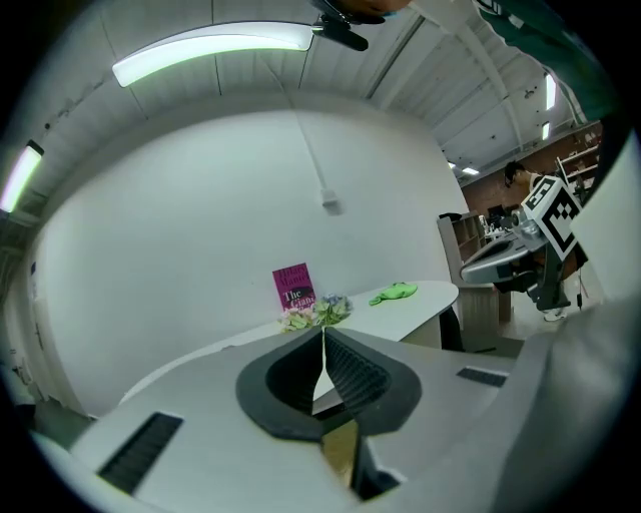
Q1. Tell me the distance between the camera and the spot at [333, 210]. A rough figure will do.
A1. 84 cm

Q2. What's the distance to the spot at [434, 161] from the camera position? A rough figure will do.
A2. 127 cm

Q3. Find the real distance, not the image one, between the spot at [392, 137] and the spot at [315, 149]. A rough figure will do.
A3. 84 cm

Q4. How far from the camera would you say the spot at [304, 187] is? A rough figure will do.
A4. 82 cm

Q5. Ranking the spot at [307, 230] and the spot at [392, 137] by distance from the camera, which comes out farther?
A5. the spot at [392, 137]

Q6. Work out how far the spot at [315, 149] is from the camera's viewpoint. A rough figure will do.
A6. 88 cm

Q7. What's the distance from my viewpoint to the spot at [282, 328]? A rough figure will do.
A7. 46 cm

